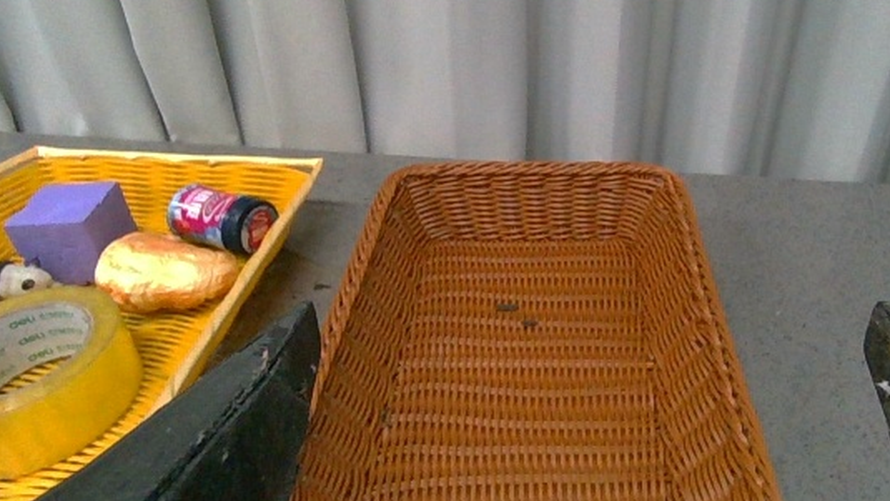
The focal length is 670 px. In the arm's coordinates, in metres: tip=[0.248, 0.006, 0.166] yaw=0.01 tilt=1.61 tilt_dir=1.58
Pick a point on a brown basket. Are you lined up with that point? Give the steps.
Brown basket: pixel (529, 395)
Spot straight below the gripper: below the picture
Gap right in the picture ≈ -0.012 m
Gap up in the picture ≈ 0.231 m
Picture right, in the arm's axes = (cos(yaw), sin(yaw)) = (cos(0.01), sin(0.01)) = (1.000, 0.010)
Picture up, in the arm's axes = (-sin(yaw), cos(yaw)) = (-0.010, 1.000)
Move = gap right × picture right + gap up × picture up = -0.012 × (1.000, 0.010) + 0.231 × (-0.010, 1.000) = (-0.014, 0.231) m
Target = tip + move = (0.248, 0.006) + (-0.014, 0.231) = (0.234, 0.237) m
Length of the move = √((-0.014)² + 0.231²) = 0.231 m
Lined up (within 0.02 m)? 0.231 ≥ 0.02, so no
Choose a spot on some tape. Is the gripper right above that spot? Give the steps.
Tape: pixel (49, 418)
Spot straight below the gripper: below the picture
Gap right in the picture ≈ -0.286 m
Gap up in the picture ≈ 0.188 m
Picture right, in the arm's axes = (cos(yaw), sin(yaw)) = (cos(0.01), sin(0.01)) = (1.000, 0.010)
Picture up, in the arm's axes = (-sin(yaw), cos(yaw)) = (-0.010, 1.000)
Move = gap right × picture right + gap up × picture up = -0.286 × (1.000, 0.010) + 0.188 × (-0.010, 1.000) = (-0.288, 0.185) m
Target = tip + move = (0.248, 0.006) + (-0.288, 0.185) = (-0.040, 0.191) m
Length of the move = √((-0.288)² + 0.185²) = 0.342 m
Lined up (within 0.02 m)? 0.342 ≥ 0.02, so no
